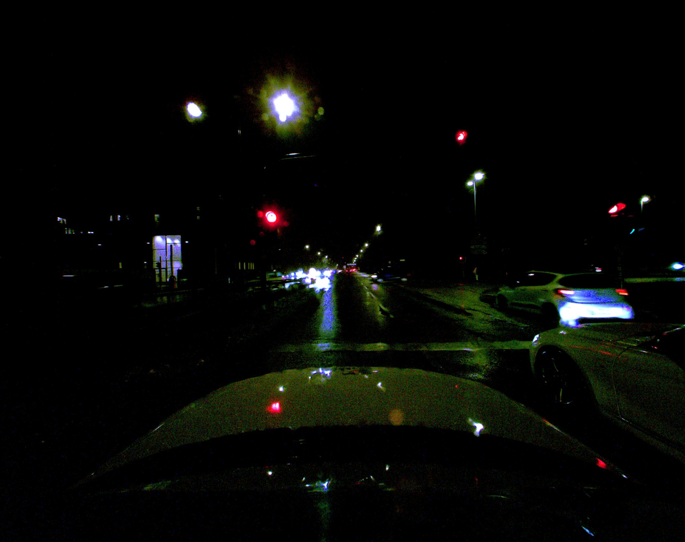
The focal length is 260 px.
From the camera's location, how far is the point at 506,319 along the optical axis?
7588 millimetres

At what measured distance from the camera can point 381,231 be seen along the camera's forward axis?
185 feet

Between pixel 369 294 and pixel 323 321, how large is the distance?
26.5 ft

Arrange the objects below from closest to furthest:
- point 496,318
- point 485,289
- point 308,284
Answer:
point 496,318, point 308,284, point 485,289

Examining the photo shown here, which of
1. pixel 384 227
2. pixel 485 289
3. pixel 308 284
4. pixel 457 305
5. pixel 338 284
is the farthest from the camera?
pixel 384 227

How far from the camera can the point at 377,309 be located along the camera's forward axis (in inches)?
392

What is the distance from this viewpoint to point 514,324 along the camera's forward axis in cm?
686

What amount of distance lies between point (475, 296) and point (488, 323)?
6639 millimetres

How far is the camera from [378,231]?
184ft

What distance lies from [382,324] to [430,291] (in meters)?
10.2

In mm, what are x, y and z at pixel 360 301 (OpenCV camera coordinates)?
(653, 1522, 12361)

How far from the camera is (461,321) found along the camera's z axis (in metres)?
7.45

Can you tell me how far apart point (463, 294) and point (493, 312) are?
19.2ft

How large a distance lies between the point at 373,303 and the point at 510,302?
17.0ft

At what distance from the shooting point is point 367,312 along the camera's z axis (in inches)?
370

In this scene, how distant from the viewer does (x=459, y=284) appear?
21.1 meters

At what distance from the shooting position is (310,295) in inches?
537

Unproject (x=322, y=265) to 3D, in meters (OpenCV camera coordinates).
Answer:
(-4.19, -0.63, 42.28)

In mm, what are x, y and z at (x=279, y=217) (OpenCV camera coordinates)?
(-2398, -1789, 9010)

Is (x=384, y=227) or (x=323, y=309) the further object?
(x=384, y=227)

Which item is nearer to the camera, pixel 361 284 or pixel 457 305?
pixel 457 305

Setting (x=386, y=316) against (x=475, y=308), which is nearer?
(x=386, y=316)

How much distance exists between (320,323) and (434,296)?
27.4 feet
